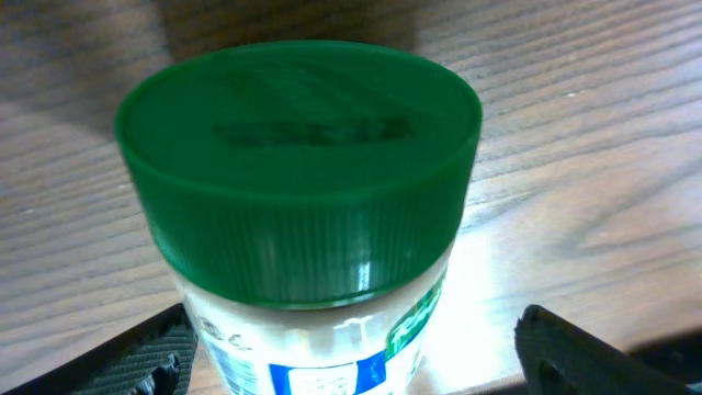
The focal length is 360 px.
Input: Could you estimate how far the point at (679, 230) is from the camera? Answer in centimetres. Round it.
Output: Close to 18 centimetres.
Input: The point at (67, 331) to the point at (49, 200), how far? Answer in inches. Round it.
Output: Around 3 inches.
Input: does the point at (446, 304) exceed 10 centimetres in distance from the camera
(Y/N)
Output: Y
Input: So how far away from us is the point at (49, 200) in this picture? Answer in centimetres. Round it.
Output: I'd estimate 11 centimetres.
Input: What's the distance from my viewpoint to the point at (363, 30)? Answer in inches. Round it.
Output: 4 inches or so.
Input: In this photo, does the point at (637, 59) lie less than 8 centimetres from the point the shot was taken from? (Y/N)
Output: N
